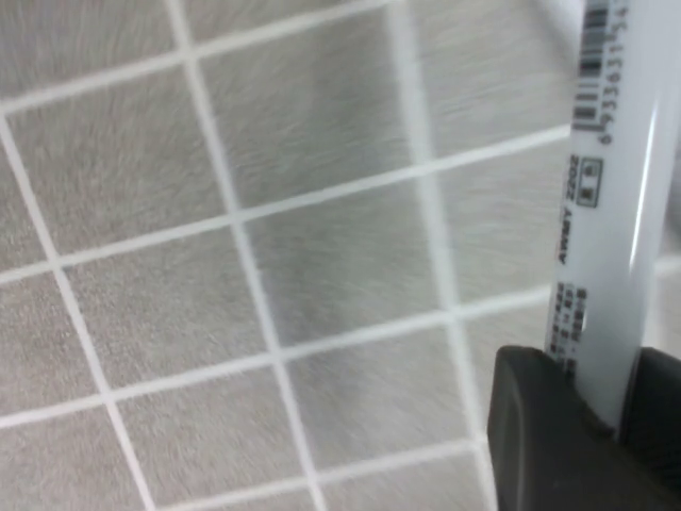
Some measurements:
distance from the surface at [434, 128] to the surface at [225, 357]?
Roughly 0.08 metres.
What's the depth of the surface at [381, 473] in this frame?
Roughly 0.18 metres.
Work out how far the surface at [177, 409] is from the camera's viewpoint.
Roughly 0.18 metres.
